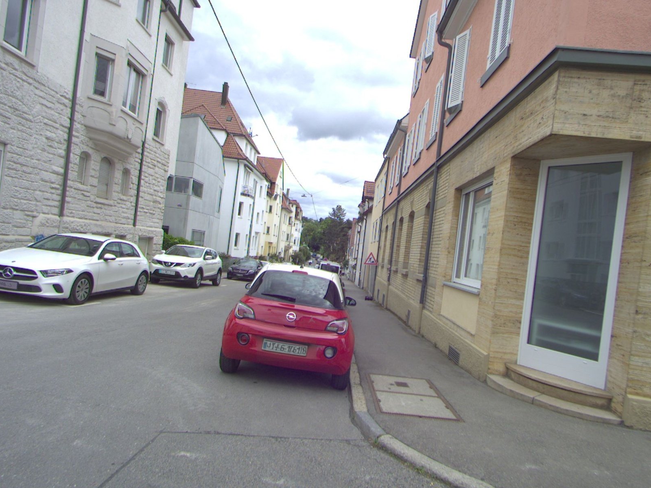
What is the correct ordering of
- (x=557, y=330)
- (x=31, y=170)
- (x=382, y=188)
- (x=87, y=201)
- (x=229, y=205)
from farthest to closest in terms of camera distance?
1. (x=229, y=205)
2. (x=382, y=188)
3. (x=87, y=201)
4. (x=31, y=170)
5. (x=557, y=330)

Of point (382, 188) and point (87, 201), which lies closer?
point (87, 201)

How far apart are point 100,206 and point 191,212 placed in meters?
12.2

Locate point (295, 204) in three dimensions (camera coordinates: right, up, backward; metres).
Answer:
(-5.96, 7.53, -79.93)

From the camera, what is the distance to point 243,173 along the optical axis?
4192cm

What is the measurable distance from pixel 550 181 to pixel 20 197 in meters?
13.1

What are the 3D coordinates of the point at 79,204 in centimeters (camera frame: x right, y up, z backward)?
(-846, 131, -1400)

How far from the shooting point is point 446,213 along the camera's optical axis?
9240mm

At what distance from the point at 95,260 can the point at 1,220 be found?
14.3ft

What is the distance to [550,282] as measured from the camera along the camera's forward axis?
556 centimetres

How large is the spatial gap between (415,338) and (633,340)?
5.29m

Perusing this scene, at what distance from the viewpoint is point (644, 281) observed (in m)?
4.48

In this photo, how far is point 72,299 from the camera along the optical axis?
807 centimetres

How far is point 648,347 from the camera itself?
443cm

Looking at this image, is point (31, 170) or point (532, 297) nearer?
point (532, 297)

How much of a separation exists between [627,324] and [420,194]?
8536mm

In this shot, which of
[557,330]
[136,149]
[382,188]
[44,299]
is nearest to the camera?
[557,330]

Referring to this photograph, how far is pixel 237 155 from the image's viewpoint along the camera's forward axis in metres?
41.2

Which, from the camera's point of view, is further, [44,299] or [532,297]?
[44,299]

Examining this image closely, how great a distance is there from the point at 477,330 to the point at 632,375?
2.18 m

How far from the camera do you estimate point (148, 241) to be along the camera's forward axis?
1956cm

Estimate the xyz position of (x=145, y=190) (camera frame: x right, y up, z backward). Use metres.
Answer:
(-8.13, 2.34, -18.32)

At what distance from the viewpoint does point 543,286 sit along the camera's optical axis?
5684 mm
